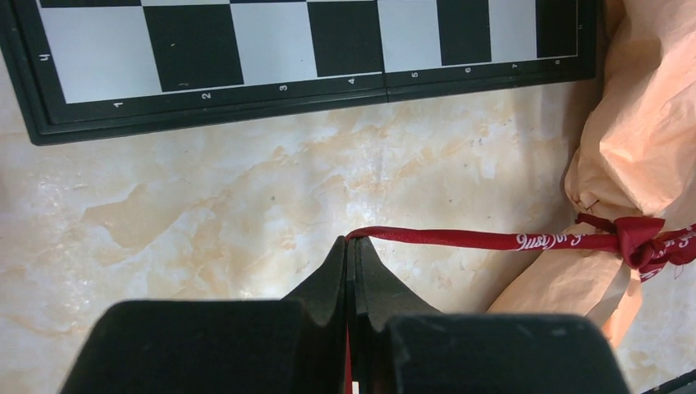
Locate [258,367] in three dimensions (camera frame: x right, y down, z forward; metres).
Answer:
(-0.008, 0.015, 0.030)

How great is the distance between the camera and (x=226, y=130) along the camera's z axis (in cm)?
18.4

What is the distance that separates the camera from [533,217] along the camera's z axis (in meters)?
0.267

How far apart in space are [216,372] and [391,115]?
199 millimetres

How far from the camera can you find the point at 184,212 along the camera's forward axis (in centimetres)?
18.3

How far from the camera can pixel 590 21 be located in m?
0.231

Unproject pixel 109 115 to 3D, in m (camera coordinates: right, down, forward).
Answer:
(-0.103, -0.035, 0.149)

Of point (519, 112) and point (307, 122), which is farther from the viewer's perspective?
point (519, 112)

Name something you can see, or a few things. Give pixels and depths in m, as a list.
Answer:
- knot (636, 236): 0.216 m

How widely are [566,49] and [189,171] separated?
0.242 metres

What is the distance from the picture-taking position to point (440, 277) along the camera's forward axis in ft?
0.804

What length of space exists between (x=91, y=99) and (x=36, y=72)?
0.020m

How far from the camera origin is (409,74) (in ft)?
0.633

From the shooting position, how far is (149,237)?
0.588ft

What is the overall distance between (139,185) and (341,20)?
5.10 inches

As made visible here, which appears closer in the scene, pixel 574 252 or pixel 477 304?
pixel 574 252

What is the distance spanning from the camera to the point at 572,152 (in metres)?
0.271

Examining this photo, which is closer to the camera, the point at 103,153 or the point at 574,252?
the point at 103,153
